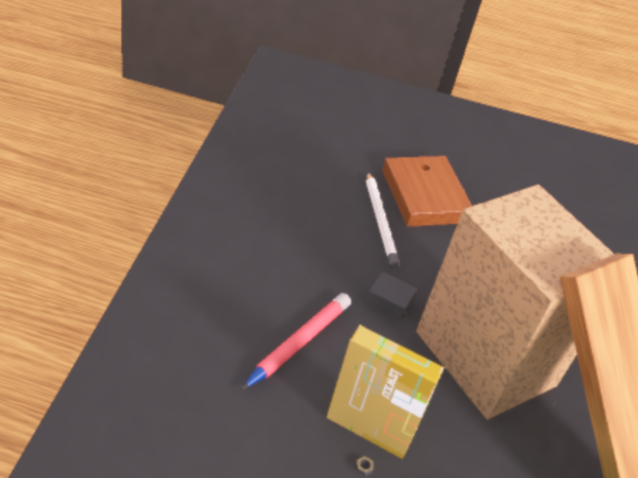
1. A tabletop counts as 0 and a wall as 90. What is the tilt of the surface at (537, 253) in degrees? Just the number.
0
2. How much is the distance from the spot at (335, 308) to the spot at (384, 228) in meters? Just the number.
0.098
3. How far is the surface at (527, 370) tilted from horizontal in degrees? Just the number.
90
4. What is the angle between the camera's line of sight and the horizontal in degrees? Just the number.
44
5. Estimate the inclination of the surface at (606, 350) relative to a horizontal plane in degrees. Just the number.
47
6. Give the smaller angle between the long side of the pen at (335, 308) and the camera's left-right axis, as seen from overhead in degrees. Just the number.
51
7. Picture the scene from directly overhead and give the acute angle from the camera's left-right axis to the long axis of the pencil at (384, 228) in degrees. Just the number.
81
